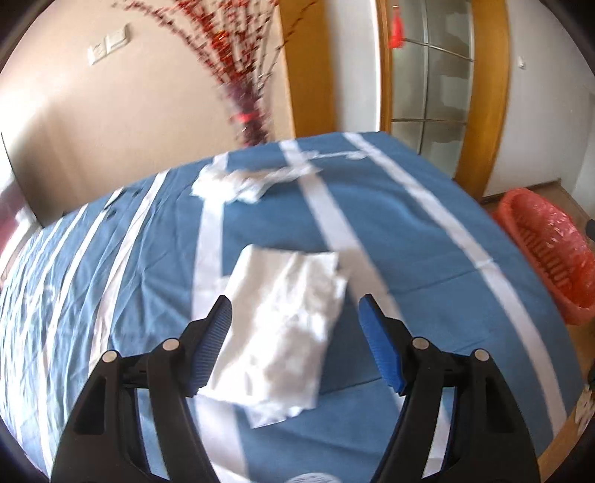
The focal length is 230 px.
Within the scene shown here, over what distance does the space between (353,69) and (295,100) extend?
25.7cm

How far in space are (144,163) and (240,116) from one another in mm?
557

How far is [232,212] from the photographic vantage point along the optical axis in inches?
10.50

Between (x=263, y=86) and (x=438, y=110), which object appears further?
(x=438, y=110)

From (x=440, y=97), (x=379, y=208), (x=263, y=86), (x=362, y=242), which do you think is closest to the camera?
(x=362, y=242)

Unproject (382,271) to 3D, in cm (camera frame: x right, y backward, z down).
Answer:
(7.4, -18.5, 2.4)

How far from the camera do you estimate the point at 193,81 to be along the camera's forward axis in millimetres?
564

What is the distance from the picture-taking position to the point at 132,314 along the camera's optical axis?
0.172m

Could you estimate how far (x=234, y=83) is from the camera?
1.171 feet

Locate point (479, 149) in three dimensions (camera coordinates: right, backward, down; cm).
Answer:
(127.9, -110.7, -65.5)

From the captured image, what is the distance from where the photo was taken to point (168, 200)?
1.026 ft

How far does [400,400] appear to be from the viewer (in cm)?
11.0

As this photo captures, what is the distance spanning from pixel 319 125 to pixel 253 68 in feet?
1.498

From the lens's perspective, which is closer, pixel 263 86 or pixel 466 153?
pixel 263 86

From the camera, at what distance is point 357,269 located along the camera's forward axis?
190 millimetres

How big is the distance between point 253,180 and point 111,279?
21.5cm

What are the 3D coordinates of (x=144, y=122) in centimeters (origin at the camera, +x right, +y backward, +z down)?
(-54.8, -60.4, -43.7)

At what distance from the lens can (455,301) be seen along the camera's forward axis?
152mm

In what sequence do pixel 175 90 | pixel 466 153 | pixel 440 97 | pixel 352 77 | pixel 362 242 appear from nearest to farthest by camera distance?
1. pixel 362 242
2. pixel 175 90
3. pixel 352 77
4. pixel 440 97
5. pixel 466 153

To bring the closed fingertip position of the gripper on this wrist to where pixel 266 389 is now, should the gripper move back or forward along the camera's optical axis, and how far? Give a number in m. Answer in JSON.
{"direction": "back", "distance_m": 0.029}

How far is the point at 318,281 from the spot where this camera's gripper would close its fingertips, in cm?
4.4

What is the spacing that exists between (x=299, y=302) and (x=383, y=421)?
101mm

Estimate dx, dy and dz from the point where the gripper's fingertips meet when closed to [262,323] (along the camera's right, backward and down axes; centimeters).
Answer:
(-2.3, -2.0, 2.1)

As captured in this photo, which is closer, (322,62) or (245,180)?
(245,180)

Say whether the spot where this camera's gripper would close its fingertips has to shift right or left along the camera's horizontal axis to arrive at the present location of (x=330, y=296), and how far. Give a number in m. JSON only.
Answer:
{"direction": "right", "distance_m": 0.025}

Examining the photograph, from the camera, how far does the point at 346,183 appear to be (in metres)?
0.286

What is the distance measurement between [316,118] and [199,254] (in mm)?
718
